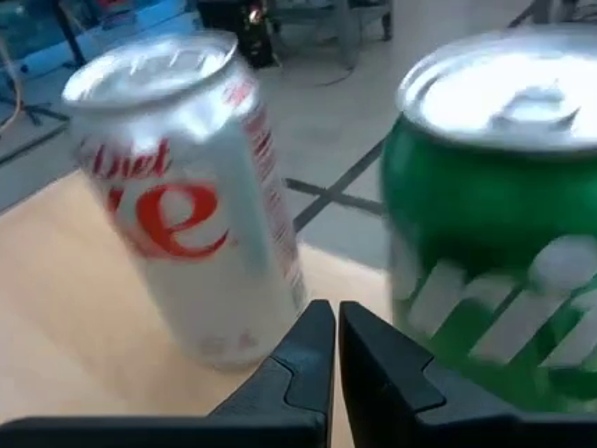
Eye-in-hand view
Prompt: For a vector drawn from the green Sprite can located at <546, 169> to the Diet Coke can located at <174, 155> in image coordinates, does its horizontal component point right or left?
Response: left

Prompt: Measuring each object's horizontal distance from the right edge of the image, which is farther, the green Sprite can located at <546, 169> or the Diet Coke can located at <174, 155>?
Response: the Diet Coke can

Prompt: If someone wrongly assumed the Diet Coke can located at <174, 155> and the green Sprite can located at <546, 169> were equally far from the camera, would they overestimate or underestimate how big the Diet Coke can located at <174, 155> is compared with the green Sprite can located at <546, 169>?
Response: underestimate

